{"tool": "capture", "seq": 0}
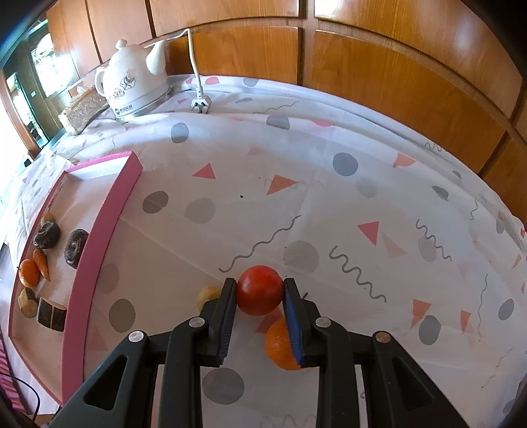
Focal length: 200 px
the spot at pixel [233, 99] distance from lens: 12 in
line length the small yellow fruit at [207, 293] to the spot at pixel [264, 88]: 13 in
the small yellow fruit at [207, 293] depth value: 5 in
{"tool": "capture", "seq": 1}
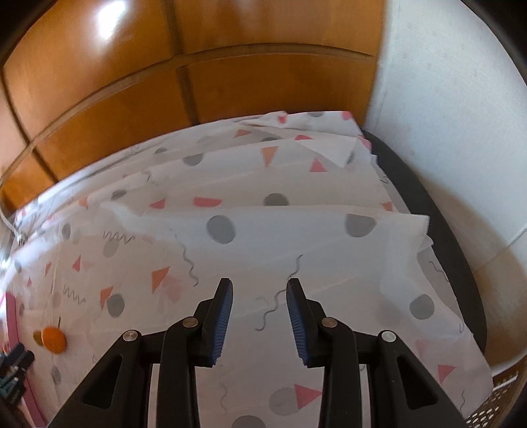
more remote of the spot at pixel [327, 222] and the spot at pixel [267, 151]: the spot at pixel [267, 151]
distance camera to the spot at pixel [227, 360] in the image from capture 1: 6 in
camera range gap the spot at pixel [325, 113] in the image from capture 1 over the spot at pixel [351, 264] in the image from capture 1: 3 in
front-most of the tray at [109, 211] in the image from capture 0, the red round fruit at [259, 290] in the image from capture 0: the red round fruit
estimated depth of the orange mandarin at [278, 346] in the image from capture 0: 4 in
